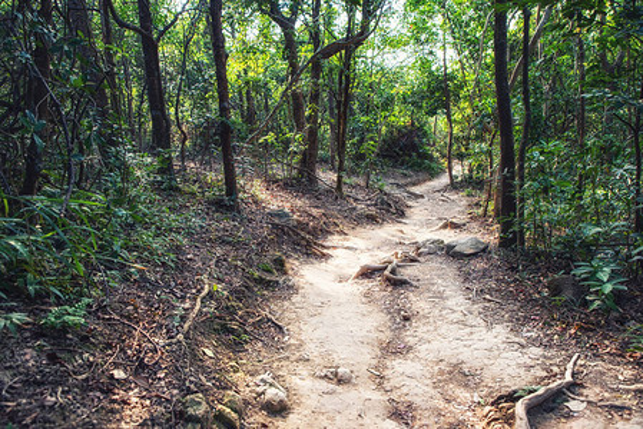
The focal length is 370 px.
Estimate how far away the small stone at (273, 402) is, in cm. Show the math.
Edges: (261, 400), (288, 400)
Real span: about 25.0 cm
Span in the image = 288 - 261 = 27 px
Depth = focal length * real span / span in the image = 370 * 25.0 / 27 = 342.6 cm
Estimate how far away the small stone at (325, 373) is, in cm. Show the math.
Edges: (314, 372), (336, 374)
Real span: about 24.5 cm
Span in the image = sqrt((336 - 314)^2 + (374 - 372)^2) = 22 px
Depth = focal length * real span / span in the image = 370 * 24.5 / 22 = 412.0 cm
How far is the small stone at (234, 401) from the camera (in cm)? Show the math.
Edges: (223, 395), (244, 410)
Real span: about 22.8 cm
Span in the image = sqrt((244 - 223)^2 + (410 - 395)^2) = 26 px
Depth = focal length * real span / span in the image = 370 * 22.8 / 26 = 324.5 cm
